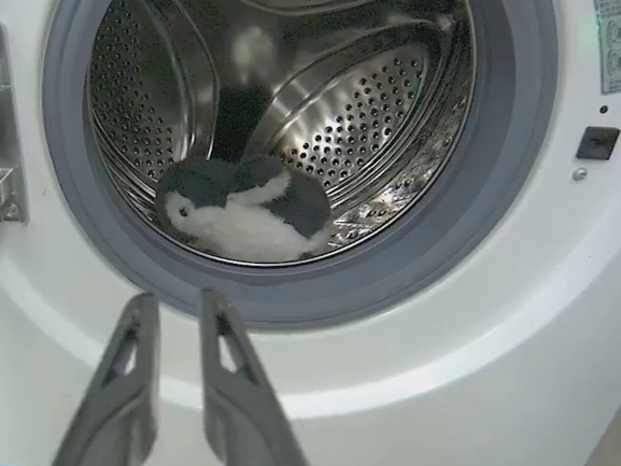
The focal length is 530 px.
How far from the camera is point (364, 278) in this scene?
1.467 feet

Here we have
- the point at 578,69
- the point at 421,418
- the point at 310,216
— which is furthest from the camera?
the point at 310,216

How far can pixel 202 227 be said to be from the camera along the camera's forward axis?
24.14 inches

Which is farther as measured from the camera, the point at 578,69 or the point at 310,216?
the point at 310,216

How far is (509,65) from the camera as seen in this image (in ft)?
1.250

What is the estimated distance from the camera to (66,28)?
1.041 feet

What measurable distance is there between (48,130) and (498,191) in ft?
1.051

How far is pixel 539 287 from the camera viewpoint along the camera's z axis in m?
0.452

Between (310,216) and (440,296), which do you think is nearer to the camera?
(440,296)

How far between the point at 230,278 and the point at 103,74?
212 millimetres

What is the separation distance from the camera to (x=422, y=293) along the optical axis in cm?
44.8

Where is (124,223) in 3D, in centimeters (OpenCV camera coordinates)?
(-14.7, -0.8, 39.8)

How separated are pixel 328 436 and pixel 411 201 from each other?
21.9cm

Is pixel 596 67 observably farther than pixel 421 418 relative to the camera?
No

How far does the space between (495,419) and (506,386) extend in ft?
0.123

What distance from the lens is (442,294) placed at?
17.72 inches

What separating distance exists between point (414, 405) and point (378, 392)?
0.031 metres

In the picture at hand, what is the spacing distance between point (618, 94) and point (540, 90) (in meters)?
0.053

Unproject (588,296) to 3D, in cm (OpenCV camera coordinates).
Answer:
(19.9, 4.8, 44.1)

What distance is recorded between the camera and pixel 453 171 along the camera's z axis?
451mm

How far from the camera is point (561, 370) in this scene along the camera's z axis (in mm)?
472

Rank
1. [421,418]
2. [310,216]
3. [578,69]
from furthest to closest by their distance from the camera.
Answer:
[310,216] > [421,418] > [578,69]

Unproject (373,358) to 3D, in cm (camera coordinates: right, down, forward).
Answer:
(5.1, 10.8, 46.7)
